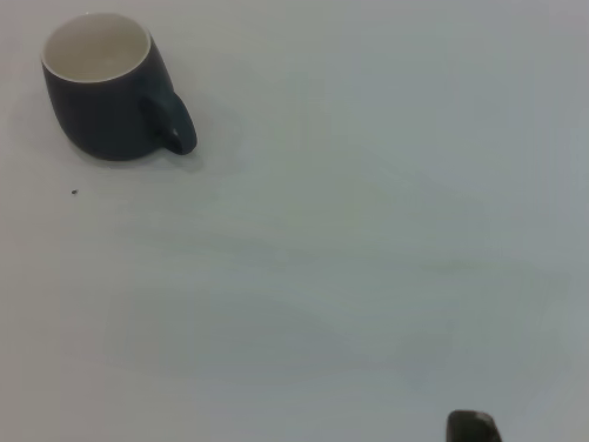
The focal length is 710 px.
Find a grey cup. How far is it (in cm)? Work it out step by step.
Pixel: (104, 112)
Endpoints: (57, 120), (166, 69)
Size in the image = sqrt((166 - 57)**2 + (120 - 69)**2) = 120 px
True size ~ 9.4 cm
Distance = focal length * true size / size in the image = 710 * 9.4 / 120 = 55.6 cm
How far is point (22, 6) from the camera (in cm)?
69.6
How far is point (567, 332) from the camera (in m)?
0.53
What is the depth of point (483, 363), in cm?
51.4
